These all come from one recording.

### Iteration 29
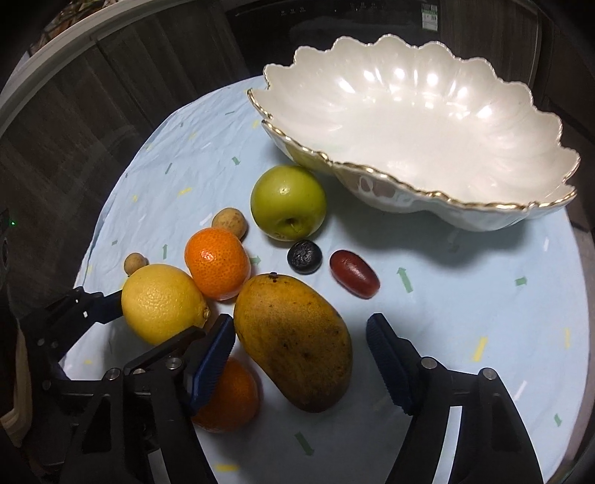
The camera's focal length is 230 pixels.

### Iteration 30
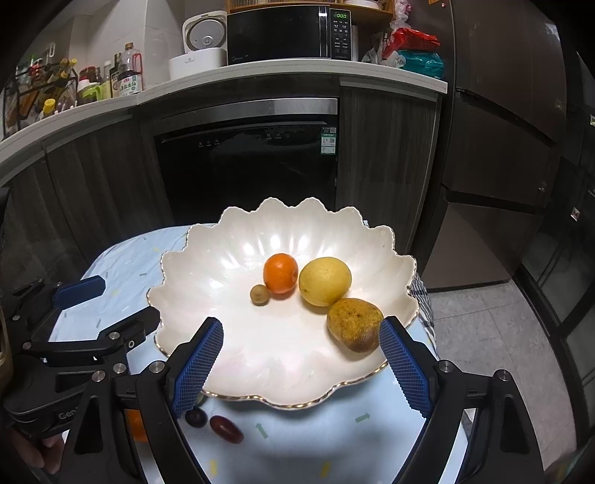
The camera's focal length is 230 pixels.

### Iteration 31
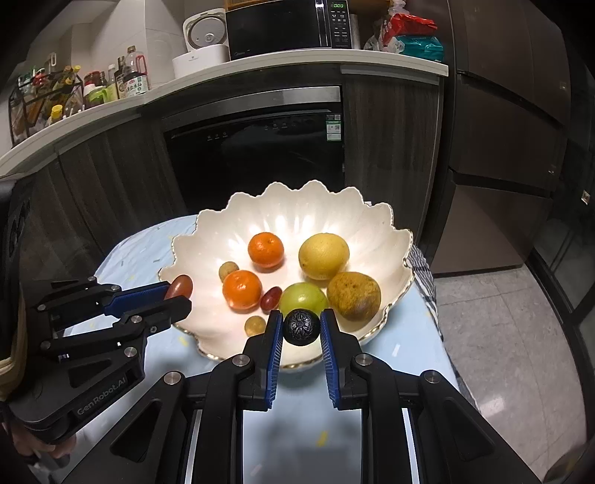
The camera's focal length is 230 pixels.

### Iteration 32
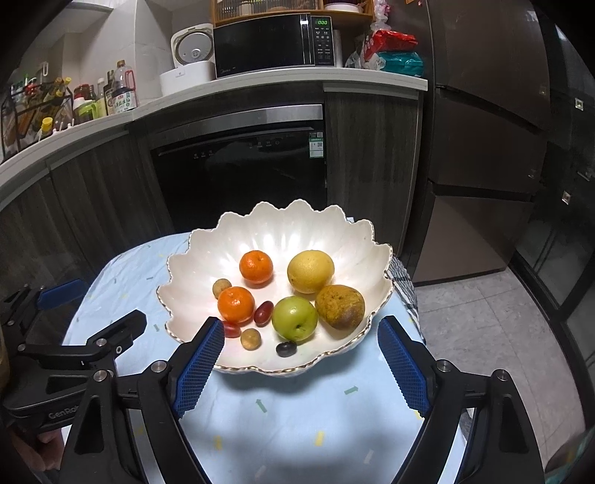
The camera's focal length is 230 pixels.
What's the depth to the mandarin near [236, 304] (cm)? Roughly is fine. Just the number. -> 25
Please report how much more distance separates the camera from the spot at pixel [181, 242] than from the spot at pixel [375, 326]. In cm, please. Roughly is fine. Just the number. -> 18
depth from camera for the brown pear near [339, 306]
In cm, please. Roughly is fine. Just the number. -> 22
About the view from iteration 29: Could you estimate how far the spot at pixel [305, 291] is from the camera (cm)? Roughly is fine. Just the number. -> 11
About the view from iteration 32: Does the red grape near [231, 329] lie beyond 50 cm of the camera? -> No.
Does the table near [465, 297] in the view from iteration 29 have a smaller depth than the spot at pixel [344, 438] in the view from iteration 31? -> Yes.
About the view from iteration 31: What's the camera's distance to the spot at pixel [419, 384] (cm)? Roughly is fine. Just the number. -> 6
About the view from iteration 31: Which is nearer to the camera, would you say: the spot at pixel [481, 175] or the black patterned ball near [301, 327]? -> black patterned ball near [301, 327]
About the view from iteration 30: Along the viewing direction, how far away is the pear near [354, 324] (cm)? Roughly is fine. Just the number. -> 19
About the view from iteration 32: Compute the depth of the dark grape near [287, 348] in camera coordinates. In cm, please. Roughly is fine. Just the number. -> 22
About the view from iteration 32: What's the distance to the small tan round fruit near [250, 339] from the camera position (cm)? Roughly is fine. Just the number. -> 23
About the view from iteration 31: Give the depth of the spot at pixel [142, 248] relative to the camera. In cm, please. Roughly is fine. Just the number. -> 37
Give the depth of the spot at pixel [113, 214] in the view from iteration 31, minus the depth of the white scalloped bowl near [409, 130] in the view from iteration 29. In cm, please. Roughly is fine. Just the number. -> 29
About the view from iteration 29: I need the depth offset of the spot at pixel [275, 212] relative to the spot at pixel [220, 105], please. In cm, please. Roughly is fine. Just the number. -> -16
